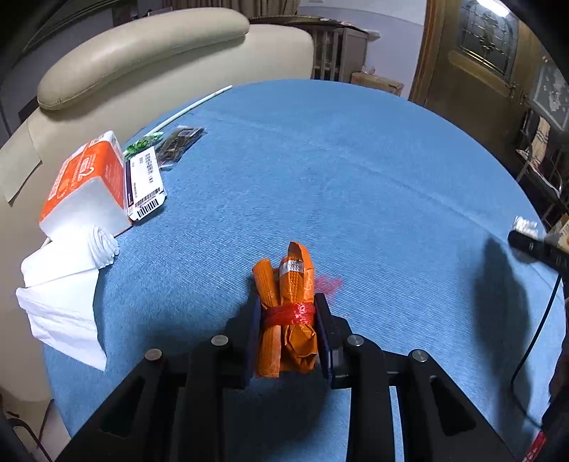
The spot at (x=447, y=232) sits 0.17 metres from the camera.
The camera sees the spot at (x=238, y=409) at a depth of 0.10 metres.
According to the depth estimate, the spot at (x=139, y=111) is 0.29 metres from the camera.
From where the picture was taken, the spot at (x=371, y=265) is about 0.15 metres away.
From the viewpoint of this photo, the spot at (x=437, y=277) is 0.14 metres away.
